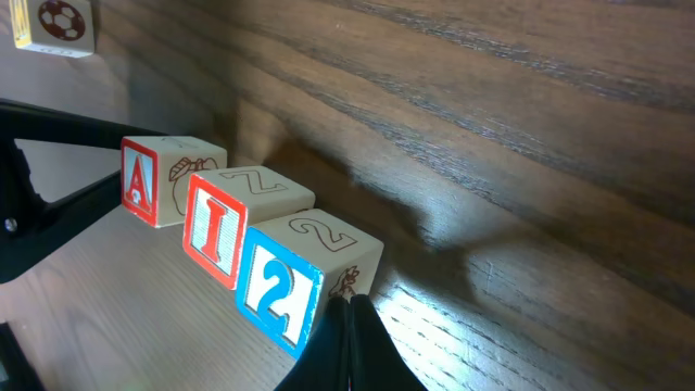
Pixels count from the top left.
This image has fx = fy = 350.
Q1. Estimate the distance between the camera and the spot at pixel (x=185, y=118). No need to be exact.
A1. approximately 16cm

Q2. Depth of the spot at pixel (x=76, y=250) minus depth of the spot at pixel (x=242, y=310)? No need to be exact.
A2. approximately 18cm

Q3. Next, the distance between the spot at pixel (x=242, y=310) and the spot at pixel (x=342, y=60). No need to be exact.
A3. approximately 8cm

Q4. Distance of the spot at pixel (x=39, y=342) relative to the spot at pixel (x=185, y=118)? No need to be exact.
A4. approximately 40cm

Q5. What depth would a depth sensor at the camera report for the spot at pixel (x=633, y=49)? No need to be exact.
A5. approximately 7cm

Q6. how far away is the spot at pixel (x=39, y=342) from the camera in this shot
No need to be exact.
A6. approximately 39cm

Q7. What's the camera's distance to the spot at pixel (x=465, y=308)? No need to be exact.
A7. approximately 10cm

